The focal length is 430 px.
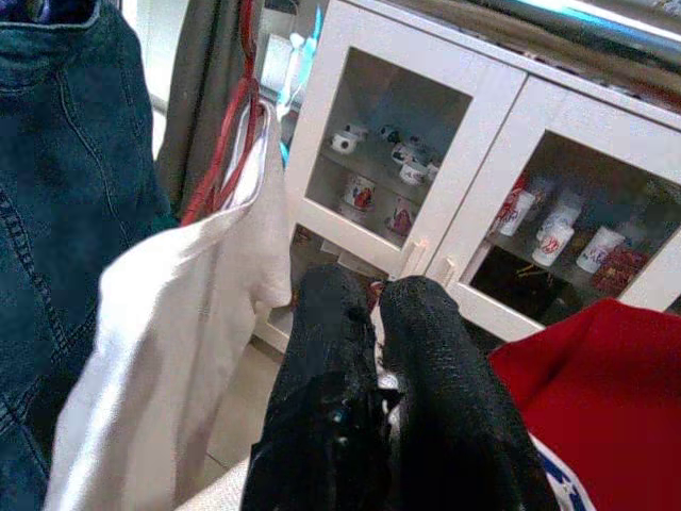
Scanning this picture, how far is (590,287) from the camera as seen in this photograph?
787 millimetres

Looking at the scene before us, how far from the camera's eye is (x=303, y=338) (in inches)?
2.84

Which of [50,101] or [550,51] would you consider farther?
[50,101]

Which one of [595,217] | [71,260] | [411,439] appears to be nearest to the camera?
[411,439]

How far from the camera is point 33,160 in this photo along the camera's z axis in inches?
11.56

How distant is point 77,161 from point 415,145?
1.992 ft

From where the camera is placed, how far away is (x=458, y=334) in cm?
7.3

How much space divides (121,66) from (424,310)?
378 mm

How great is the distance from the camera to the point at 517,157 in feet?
2.365

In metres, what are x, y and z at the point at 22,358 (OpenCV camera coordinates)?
(-0.230, 0.078, 0.305)

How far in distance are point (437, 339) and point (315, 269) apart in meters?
0.033

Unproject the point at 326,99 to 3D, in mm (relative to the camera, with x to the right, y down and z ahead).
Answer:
(-34, -297, 848)

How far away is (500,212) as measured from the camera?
0.794 m

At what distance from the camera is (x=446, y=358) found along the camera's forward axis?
0.222ft

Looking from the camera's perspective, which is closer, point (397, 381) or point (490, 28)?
point (397, 381)

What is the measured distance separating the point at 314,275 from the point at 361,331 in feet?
0.075

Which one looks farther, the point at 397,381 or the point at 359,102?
the point at 359,102

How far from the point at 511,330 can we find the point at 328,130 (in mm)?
545

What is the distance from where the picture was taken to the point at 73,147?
1.068 feet

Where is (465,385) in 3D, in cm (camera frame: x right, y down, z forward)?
(1.8, 2.0, 6.3)

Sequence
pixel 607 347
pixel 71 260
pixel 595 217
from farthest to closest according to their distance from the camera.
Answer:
pixel 595 217, pixel 71 260, pixel 607 347

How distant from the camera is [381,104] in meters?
0.814

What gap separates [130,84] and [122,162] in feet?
0.220
